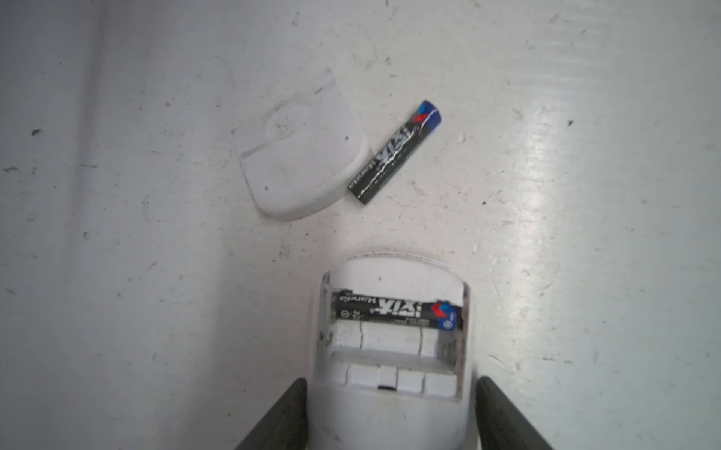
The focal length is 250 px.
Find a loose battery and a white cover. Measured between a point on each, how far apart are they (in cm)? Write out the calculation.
Loose battery: pixel (394, 154), depth ≈ 9.5 cm
White cover: pixel (300, 156), depth ≈ 10.3 cm
Difference across the image ≈ 3.8 cm
Depth difference = 10.3 - 9.5 = 0.8 cm
Distance = √(difference across the image² + depth difference²) = √(3.8² + 0.8²) = 3.9 cm
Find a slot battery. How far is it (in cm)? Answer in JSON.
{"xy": [398, 311], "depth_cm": 8.0}
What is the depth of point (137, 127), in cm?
11.1
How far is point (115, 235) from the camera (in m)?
0.112
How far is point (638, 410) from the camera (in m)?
0.093
